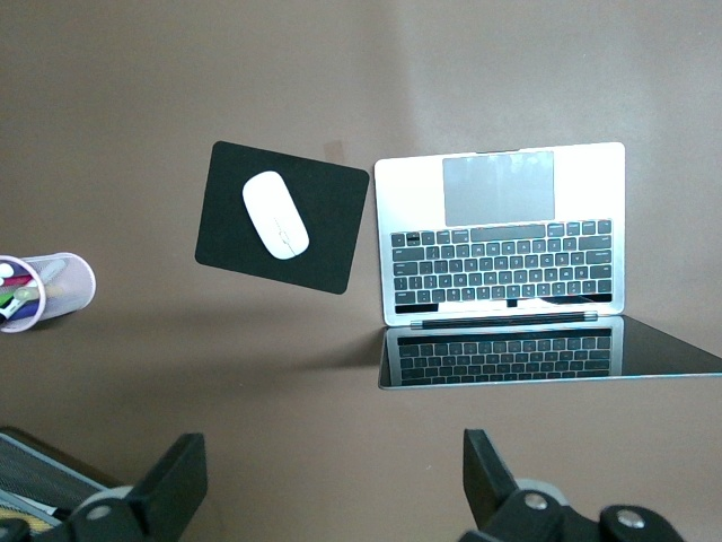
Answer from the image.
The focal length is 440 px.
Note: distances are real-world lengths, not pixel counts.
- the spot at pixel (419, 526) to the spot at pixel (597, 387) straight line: 12.1 inches
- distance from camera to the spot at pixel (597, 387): 22.3 inches
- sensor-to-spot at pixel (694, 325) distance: 21.6 inches
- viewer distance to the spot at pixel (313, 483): 23.9 inches
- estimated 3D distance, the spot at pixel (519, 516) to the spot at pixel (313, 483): 22.5 inches
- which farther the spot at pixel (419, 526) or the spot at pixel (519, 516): the spot at pixel (419, 526)
